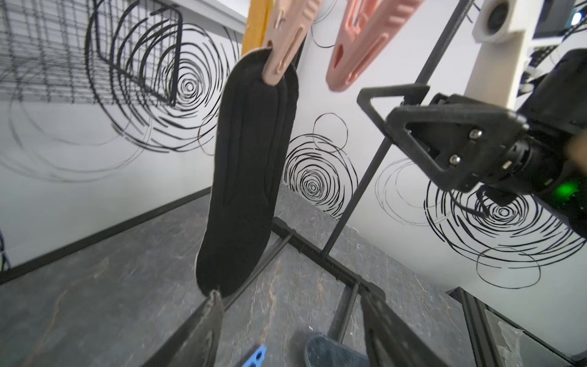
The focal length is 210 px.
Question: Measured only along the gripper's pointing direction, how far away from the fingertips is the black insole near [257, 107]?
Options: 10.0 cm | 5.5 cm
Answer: 10.0 cm

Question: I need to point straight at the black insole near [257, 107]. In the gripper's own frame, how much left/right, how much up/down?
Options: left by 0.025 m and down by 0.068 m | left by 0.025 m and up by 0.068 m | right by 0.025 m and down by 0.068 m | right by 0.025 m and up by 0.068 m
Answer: left by 0.025 m and up by 0.068 m

